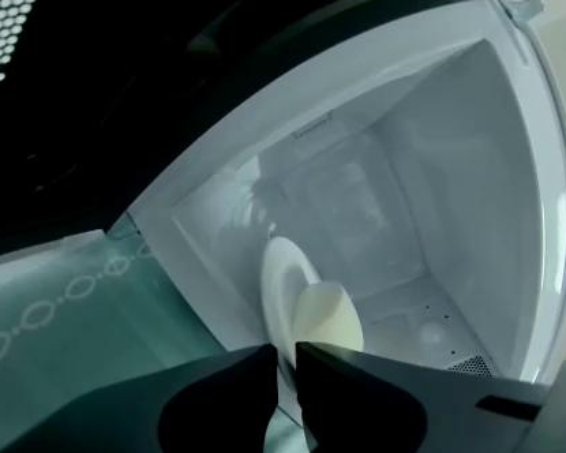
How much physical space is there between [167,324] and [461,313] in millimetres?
337

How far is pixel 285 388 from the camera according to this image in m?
0.093

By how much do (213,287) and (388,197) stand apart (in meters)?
0.302

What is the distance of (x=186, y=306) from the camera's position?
0.135 meters

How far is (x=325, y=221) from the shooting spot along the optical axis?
1.138 feet

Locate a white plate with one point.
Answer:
[281,285]

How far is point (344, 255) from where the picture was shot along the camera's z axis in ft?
1.164

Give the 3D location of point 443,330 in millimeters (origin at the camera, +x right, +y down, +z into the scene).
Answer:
(211, 131, 207)

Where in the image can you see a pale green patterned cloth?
(6, 337)

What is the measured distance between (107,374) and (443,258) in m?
0.375

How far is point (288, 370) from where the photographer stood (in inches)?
3.75

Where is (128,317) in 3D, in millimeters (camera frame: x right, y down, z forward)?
(-94, 53, 100)

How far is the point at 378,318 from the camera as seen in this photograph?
11.70 inches

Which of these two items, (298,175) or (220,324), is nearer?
(220,324)

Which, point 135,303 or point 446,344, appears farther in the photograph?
point 446,344

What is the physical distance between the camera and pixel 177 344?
11.8 centimetres

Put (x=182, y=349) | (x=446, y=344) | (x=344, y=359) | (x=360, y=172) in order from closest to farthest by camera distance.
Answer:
(x=344, y=359), (x=182, y=349), (x=446, y=344), (x=360, y=172)

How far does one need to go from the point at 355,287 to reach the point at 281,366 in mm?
302

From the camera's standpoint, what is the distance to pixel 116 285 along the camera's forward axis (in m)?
0.101
